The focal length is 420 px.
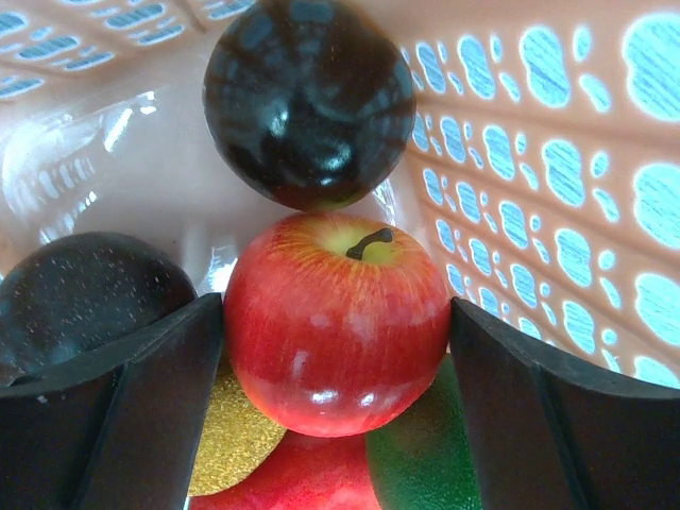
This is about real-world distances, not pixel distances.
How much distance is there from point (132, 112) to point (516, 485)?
6.44 inches

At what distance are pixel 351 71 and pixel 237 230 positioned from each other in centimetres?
8.8

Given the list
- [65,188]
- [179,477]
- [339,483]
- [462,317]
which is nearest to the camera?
[179,477]

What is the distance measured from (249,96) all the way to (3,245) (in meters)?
0.12

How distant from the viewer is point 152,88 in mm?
146

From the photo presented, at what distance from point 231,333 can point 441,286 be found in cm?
6.9

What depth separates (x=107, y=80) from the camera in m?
0.14

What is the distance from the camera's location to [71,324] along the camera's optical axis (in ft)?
0.40

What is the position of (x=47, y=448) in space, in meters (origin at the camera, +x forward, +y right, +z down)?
(0.061, -0.043, 0.028)

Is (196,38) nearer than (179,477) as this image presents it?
No

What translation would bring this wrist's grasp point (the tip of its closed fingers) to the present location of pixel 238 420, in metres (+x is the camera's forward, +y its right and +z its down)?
(0.014, -0.038, 0.047)

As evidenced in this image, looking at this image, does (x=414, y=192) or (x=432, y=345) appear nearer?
(x=432, y=345)

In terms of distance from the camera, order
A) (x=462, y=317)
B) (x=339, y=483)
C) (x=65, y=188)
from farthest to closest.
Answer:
1. (x=339, y=483)
2. (x=65, y=188)
3. (x=462, y=317)

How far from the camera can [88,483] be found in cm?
7.2

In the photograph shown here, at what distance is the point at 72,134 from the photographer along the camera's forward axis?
148 millimetres

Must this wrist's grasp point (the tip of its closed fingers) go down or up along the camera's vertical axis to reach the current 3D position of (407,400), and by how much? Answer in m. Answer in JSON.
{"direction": "down", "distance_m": 0.027}

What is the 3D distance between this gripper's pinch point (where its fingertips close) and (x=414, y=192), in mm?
60

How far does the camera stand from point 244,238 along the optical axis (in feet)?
0.58

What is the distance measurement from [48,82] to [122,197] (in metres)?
0.04

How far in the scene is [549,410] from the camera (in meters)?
0.08

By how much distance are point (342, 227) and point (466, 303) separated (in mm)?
48

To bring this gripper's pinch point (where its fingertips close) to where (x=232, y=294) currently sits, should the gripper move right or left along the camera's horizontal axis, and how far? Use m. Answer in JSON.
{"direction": "left", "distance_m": 0.032}

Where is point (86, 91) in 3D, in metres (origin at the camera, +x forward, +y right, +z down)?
(0.142, -0.088, -0.057)

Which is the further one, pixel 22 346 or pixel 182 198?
pixel 182 198

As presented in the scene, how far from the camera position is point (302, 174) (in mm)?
118

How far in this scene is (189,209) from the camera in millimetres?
167

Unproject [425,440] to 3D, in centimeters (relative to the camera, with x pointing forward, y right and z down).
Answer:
(15.1, 3.1, 6.7)
